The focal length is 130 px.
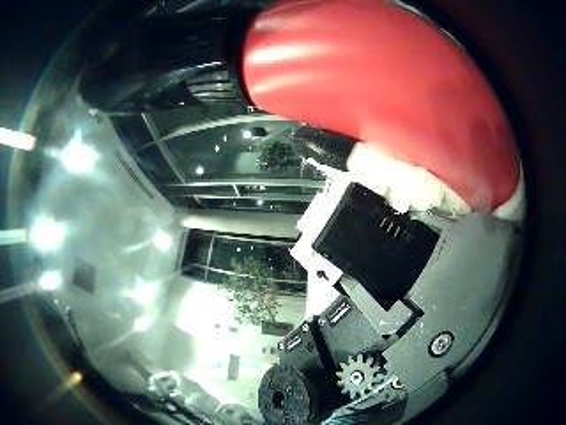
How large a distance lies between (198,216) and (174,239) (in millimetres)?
1273

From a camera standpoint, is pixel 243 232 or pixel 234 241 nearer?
pixel 243 232

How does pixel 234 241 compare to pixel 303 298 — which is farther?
pixel 234 241

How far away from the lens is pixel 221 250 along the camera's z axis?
407.7cm

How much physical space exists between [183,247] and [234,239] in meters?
1.746

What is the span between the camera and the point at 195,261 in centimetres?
378.1

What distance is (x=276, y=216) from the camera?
10.413 feet

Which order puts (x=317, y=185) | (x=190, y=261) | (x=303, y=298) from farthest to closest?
(x=190, y=261)
(x=303, y=298)
(x=317, y=185)

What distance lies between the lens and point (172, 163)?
227.0 centimetres

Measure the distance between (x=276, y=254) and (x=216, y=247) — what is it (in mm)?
2034

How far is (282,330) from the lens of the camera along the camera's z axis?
250.3 centimetres

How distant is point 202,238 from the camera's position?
167.97 inches

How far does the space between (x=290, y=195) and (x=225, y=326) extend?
12.121 ft

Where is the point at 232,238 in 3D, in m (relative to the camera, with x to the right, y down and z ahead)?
(-1.579, 0.919, 4.133)

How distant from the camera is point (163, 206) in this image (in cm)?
295.5

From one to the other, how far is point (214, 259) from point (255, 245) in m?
1.417

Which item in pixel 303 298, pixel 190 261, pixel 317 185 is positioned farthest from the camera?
pixel 190 261

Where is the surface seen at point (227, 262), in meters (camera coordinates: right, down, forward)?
(-1.696, 1.665, 3.853)

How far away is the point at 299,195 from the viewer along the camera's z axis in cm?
300.6

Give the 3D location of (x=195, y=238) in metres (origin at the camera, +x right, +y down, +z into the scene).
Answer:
(-3.092, 1.022, 4.253)

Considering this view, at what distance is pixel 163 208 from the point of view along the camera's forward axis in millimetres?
2956

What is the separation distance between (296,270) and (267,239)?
127.9cm

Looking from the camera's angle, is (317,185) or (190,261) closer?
(317,185)
